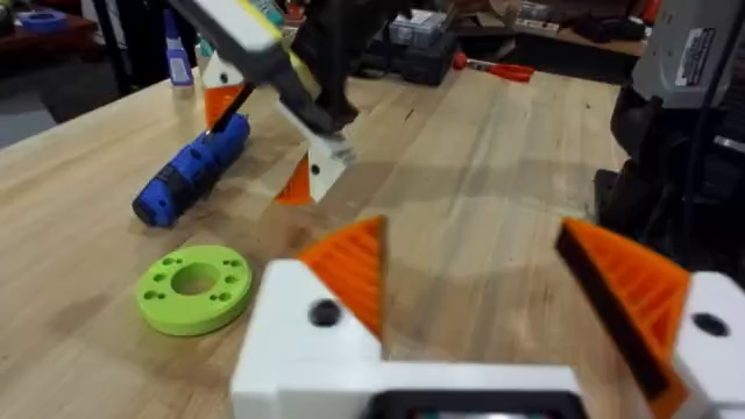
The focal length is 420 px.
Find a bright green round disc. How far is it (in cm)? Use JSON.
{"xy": [194, 284], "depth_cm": 36.7}
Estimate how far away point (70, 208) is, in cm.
44.5
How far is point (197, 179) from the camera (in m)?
0.46
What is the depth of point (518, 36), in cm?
117.7
